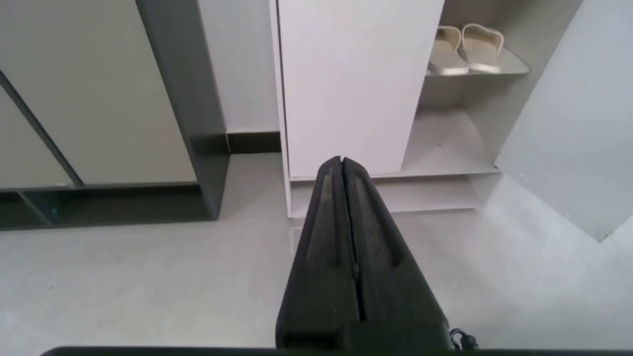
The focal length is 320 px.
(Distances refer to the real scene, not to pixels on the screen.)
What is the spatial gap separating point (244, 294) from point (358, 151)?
38.0 cm

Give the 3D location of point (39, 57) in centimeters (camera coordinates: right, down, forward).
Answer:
(-41.3, -18.7, 49.3)

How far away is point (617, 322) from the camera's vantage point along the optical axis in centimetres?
64.2

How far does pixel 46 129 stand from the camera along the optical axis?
584 mm

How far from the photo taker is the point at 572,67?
544 millimetres

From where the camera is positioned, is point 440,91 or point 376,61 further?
point 440,91

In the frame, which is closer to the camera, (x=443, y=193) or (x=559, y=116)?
(x=559, y=116)

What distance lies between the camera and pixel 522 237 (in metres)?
0.78

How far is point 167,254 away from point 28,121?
363 mm

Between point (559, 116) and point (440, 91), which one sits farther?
point (440, 91)

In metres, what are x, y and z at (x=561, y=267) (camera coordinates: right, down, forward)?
(0.547, 0.189, 0.725)

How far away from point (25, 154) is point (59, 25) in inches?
11.93

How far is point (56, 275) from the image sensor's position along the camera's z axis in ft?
2.34

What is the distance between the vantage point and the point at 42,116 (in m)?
0.56

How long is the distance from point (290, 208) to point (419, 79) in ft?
1.31

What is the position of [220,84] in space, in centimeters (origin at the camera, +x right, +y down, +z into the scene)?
(-24.1, -24.9, 83.6)

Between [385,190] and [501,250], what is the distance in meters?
0.30

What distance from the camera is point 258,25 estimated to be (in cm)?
74.2

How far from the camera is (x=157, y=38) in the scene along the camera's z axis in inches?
19.17

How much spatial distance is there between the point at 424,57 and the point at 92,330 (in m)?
0.80

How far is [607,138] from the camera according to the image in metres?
0.53
